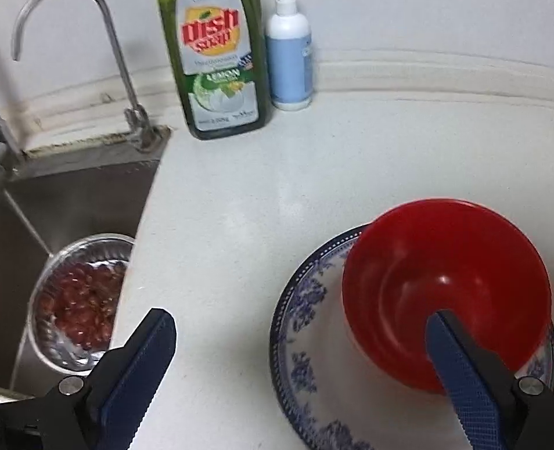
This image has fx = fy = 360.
Q1. What depth would a depth sensor at the camera report for the point at x=392, y=44? No need to be exact.
A1. 450 mm

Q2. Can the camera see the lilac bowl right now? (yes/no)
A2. no

Q3. Where in the image do you see the blue-patterned plate, and how far from the camera (in mm)?
A3. x=305, y=345, 234 mm

